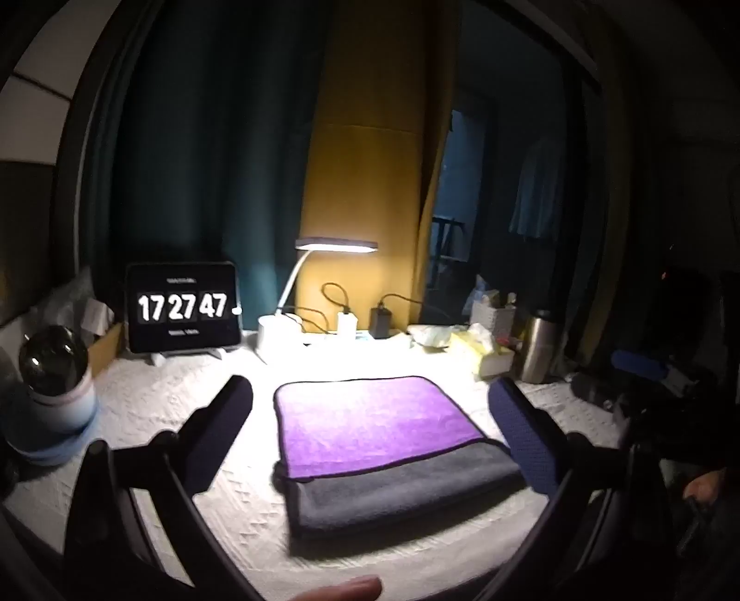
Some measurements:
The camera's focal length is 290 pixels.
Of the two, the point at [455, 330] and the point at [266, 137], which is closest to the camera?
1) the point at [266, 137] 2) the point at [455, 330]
1

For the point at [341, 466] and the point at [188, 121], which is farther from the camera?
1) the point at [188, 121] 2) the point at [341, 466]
1

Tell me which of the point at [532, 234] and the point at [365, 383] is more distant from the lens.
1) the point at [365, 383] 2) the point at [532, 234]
2

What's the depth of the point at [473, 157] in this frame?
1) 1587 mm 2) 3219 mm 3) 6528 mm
1

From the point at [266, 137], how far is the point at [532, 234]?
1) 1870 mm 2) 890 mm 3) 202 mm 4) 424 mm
1

